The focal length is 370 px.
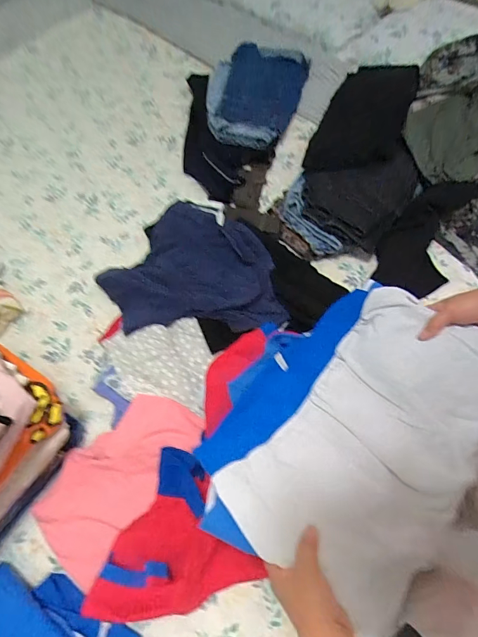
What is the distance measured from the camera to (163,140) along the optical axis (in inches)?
41.78

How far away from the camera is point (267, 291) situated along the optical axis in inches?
31.04

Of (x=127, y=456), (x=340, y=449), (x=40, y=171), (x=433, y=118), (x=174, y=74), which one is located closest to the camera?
(x=340, y=449)

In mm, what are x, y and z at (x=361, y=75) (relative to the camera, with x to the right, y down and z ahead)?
(332, -664, 1007)

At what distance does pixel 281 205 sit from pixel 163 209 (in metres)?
0.310

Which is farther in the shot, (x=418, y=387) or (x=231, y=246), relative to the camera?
(x=231, y=246)

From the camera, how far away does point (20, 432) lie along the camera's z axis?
56.7 centimetres

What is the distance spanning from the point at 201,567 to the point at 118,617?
0.457ft

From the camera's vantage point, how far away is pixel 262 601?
24.41 inches

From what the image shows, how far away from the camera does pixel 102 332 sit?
2.737 feet

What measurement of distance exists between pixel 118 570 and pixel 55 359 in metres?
0.435

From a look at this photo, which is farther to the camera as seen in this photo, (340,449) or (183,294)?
(183,294)

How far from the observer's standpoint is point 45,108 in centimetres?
113.3

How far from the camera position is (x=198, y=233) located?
861 millimetres

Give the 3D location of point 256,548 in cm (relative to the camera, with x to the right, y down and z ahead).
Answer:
(2.1, 27.3, 43.9)

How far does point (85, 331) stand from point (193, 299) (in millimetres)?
261

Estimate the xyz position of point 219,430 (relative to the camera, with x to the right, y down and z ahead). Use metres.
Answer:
(-0.029, 0.167, 0.549)

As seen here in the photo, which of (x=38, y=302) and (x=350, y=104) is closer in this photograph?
(x=38, y=302)

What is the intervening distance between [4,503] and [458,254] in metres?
1.024

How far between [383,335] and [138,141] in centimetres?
88.9

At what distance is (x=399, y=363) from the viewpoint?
0.572 meters

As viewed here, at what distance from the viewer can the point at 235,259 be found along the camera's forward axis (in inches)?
32.42

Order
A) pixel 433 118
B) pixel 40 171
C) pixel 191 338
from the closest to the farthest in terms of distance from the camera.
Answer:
pixel 191 338
pixel 433 118
pixel 40 171
